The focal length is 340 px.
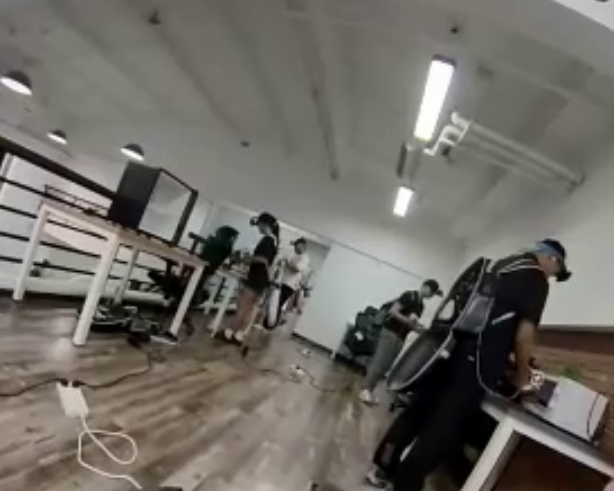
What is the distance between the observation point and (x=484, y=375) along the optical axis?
5.081 ft

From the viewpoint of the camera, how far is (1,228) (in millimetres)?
1850

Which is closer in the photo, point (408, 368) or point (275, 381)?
point (408, 368)

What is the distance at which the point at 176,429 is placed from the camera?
1.36 metres

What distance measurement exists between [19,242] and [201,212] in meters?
3.96

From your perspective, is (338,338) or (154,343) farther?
(338,338)

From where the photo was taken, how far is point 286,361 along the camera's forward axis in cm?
406.7

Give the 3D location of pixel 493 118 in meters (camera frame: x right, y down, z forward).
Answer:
(1.900, -1.325, 3.332)

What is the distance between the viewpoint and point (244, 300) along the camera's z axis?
378.7cm

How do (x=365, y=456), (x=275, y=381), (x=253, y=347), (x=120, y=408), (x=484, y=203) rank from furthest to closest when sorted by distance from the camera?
(x=484, y=203) → (x=253, y=347) → (x=275, y=381) → (x=365, y=456) → (x=120, y=408)

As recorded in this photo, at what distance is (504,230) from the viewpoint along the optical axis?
15.334 feet

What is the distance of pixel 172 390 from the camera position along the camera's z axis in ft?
5.80

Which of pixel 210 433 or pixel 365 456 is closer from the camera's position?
pixel 210 433

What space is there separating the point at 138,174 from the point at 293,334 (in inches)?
166.57

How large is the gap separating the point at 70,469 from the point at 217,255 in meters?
2.59

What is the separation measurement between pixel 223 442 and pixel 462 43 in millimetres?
3511

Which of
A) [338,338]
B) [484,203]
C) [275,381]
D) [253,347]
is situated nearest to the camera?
[275,381]

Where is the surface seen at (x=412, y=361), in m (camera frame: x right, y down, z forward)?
(0.592, 0.613, 1.768)

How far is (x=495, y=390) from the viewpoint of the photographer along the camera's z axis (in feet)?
5.11

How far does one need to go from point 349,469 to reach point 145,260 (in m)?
2.96

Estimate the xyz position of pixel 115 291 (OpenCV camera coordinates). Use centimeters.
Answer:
(-189.3, 41.3, 300.2)

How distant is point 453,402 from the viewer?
5.154 ft

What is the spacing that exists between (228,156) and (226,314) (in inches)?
132.25
